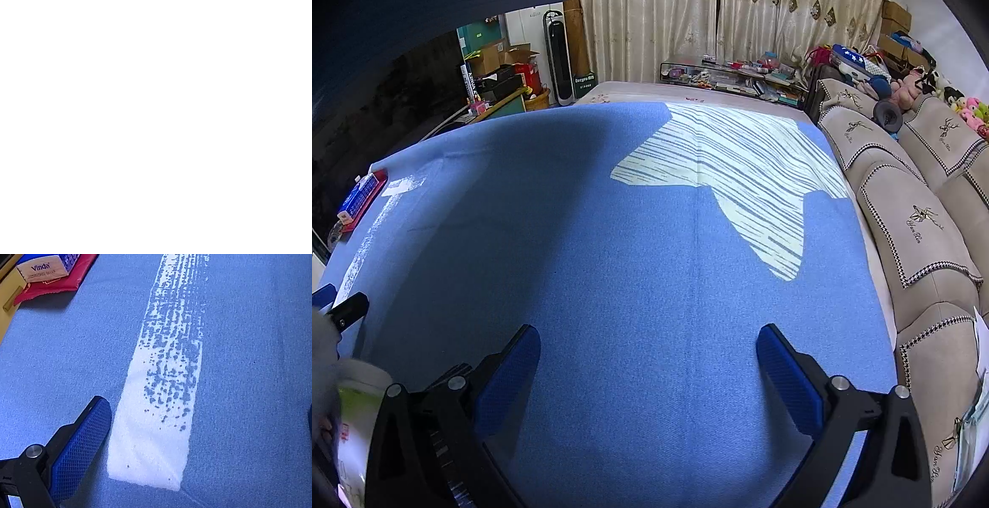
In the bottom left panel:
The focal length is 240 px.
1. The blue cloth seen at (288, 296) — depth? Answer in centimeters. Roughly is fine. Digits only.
13
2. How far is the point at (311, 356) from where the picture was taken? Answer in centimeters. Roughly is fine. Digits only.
11
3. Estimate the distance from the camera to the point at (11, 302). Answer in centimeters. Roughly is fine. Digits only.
110
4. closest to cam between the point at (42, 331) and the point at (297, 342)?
point at (297, 342)
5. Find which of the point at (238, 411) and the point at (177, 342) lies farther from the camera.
point at (177, 342)
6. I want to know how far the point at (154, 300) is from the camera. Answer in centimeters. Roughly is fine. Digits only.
15
